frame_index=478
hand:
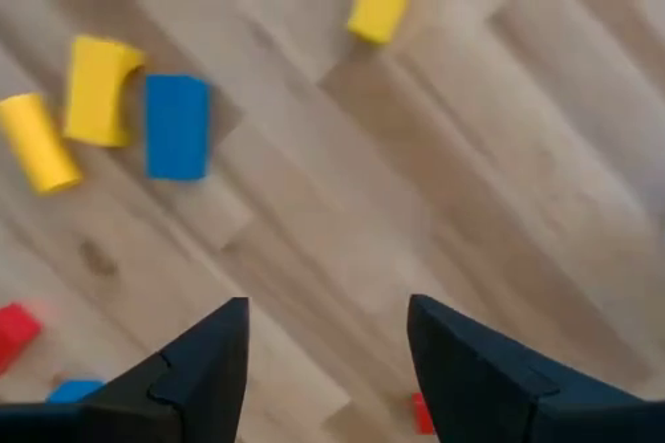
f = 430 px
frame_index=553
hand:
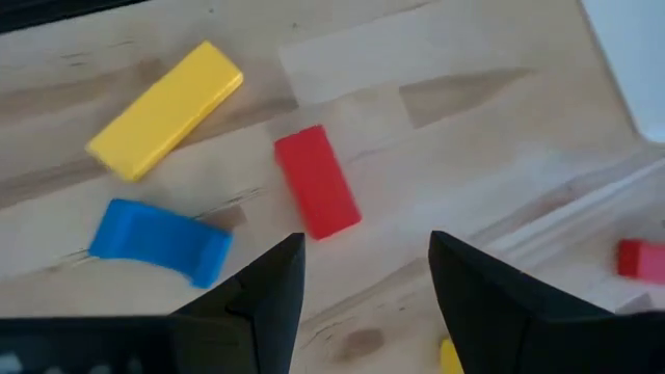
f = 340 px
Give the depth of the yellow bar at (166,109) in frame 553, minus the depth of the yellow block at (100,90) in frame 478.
-2.9 inches

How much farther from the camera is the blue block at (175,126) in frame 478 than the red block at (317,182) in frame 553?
2.6 inches

